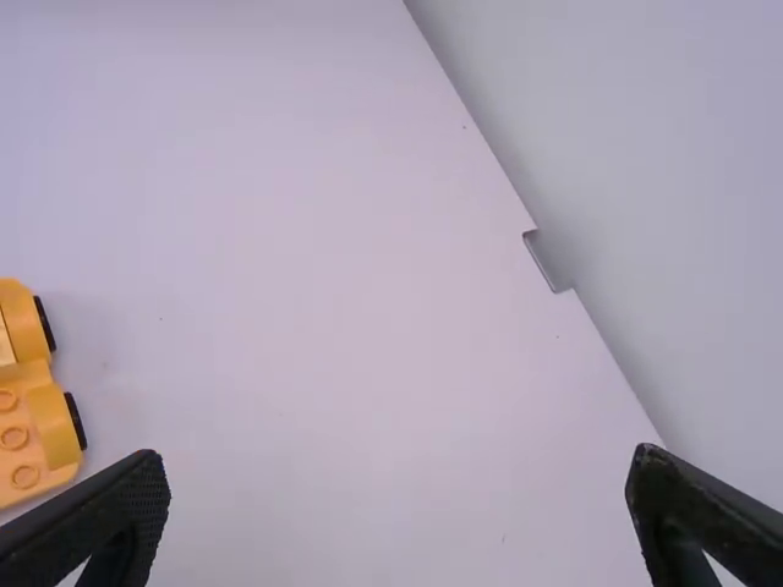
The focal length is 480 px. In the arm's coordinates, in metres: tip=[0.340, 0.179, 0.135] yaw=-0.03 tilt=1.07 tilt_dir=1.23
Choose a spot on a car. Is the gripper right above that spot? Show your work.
Car: at (31, 446)
Spot straight below the gripper: (218, 537)
Offset right in the image ≈ -0.083 m
Offset up in the image ≈ 0.029 m
Image right, in the arm's axes = (cos(yaw), sin(yaw)) = (cos(-0.03), sin(-0.03)) = (1.000, -0.030)
Image up, in the arm's axes = (-sin(yaw), cos(yaw)) = (0.030, 1.000)
Move = offset right * image right + offset up * image up = -0.083 * (1.000, -0.030) + 0.029 * (0.030, 1.000) = (-0.082, 0.031) m
Target = tip + move = (0.340, 0.179) + (-0.082, 0.031) = (0.258, 0.210) m
Length of the move = sqrt((-0.082)^2 + 0.031^2) = 0.088 m
Lined up (within 0.02 m)? 0.088 >= 0.02, so no
